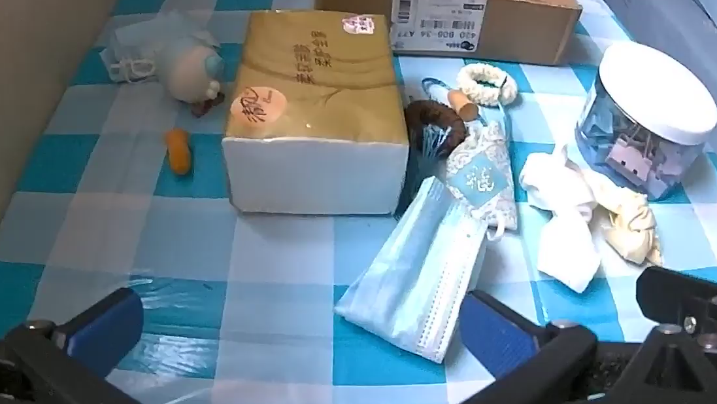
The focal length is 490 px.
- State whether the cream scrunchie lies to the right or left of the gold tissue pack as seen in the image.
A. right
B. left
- A
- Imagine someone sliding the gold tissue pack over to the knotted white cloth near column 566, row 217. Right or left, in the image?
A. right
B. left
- A
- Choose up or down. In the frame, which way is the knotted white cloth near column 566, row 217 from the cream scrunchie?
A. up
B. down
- B
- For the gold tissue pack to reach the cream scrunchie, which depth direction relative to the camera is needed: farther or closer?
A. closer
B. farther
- B
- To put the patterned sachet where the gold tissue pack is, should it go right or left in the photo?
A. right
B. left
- B
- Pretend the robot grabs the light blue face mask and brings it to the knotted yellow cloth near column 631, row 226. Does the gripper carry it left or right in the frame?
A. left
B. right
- B
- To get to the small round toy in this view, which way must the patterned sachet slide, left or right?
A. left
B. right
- A
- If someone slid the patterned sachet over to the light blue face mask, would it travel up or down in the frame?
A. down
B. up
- A
